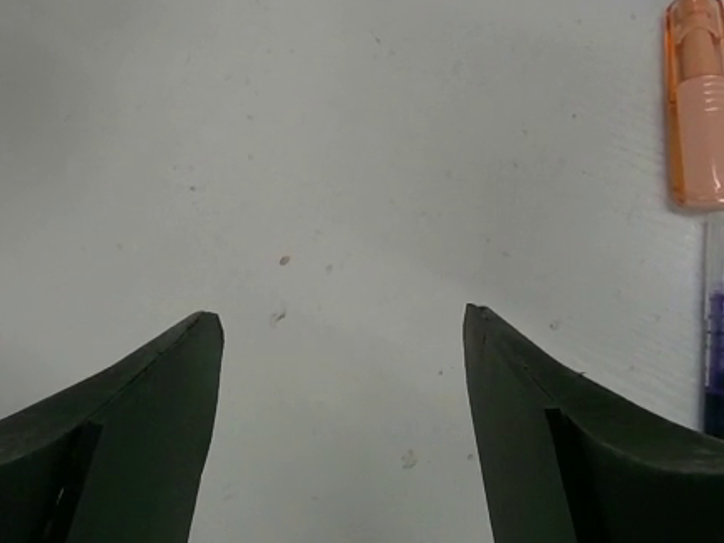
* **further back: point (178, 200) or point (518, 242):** point (178, 200)
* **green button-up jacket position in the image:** no green button-up jacket in view
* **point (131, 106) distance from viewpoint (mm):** 373
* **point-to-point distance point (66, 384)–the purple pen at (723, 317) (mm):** 325
